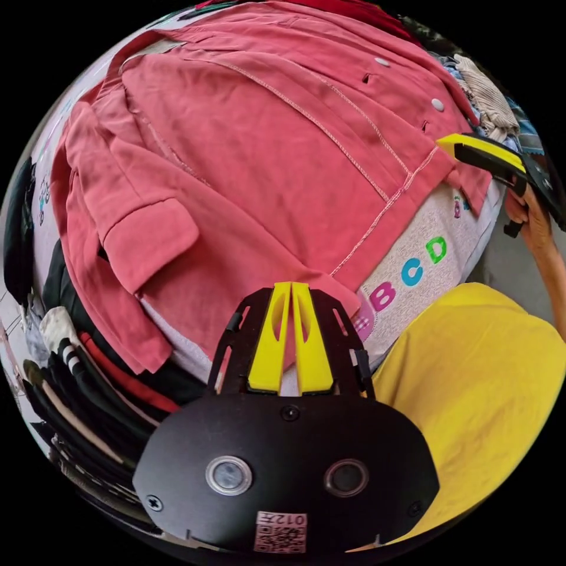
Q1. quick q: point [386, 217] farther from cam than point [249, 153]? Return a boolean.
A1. true

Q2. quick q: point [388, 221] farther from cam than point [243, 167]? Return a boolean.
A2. true

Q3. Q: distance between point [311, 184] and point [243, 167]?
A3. ~0.082 m

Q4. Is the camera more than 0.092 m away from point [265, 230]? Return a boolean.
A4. true

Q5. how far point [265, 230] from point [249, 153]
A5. ~0.098 m

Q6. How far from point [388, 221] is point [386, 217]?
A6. ~0.007 m

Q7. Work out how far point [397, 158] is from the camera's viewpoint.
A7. ~0.158 m

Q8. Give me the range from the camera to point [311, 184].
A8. ~0.172 m

